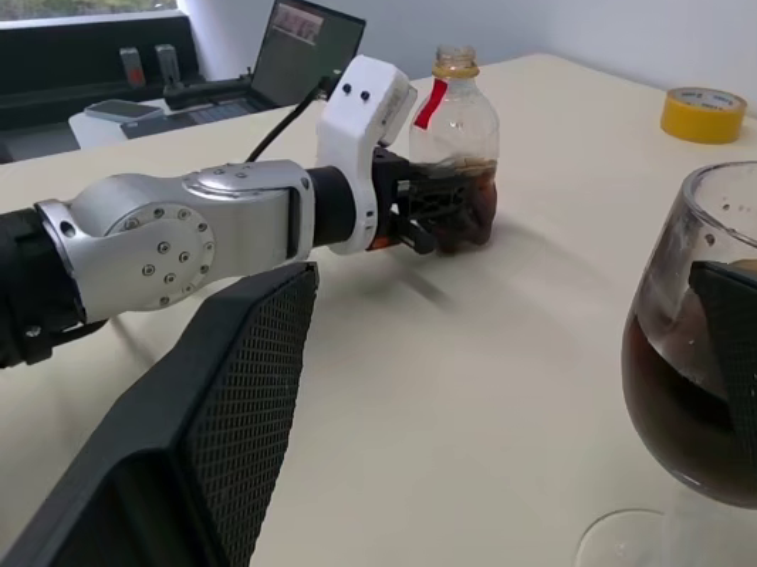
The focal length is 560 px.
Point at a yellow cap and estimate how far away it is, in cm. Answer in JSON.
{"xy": [702, 115], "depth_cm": 61.7}
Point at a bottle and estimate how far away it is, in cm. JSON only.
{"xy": [456, 125], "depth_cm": 38.7}
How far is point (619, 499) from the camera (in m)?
0.260
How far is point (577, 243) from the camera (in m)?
0.445
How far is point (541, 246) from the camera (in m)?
0.439
